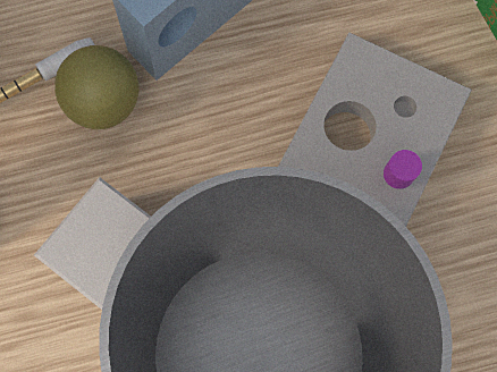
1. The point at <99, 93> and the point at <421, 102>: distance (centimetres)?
Approx. 15 cm
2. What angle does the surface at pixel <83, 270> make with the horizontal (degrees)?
Approx. 0°
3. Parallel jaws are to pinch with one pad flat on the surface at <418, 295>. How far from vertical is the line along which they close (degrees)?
Approx. 90°
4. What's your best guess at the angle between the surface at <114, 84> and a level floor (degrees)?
Approx. 37°
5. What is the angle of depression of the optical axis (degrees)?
Approx. 75°
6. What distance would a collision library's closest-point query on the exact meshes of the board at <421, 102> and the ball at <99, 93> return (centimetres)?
Approx. 7 cm
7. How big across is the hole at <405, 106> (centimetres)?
Approx. 1 cm
